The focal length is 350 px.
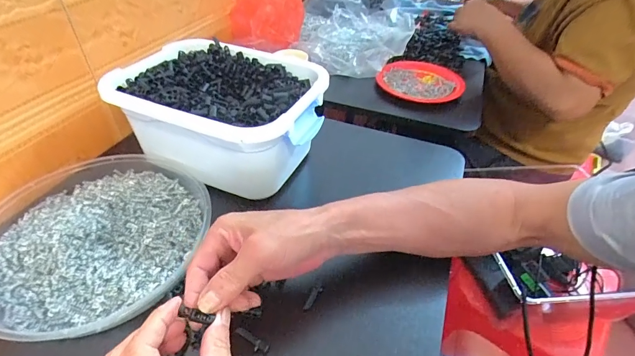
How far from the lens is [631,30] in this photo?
0.570 metres

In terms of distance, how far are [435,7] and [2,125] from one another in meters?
1.047

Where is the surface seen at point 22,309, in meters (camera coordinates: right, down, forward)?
(-0.275, 0.123, 0.327)

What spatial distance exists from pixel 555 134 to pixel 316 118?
597 millimetres

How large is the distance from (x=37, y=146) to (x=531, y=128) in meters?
0.875

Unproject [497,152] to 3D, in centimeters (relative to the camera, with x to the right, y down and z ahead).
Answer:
(41.3, -5.8, 80.3)

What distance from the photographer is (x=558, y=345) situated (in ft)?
2.100

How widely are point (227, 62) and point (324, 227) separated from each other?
1.018ft

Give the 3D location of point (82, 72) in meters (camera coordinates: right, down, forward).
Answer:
(-0.307, -0.138, 0.460)

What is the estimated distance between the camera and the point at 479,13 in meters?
0.774

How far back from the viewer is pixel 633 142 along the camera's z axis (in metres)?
1.710

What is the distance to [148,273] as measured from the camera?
0.345 meters

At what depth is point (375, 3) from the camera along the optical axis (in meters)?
1.113

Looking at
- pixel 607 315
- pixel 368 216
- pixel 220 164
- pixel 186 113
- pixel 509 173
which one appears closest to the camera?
pixel 368 216

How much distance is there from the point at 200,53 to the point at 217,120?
0.182 meters

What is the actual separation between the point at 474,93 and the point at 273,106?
19.55 inches

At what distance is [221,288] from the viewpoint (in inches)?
10.46

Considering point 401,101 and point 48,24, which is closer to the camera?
point 48,24

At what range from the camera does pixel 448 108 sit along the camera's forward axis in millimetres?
651

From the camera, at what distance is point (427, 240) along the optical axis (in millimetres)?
356

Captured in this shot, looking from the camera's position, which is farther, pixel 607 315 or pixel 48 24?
pixel 607 315

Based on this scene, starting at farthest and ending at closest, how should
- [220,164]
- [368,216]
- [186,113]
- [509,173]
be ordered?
[509,173], [220,164], [186,113], [368,216]
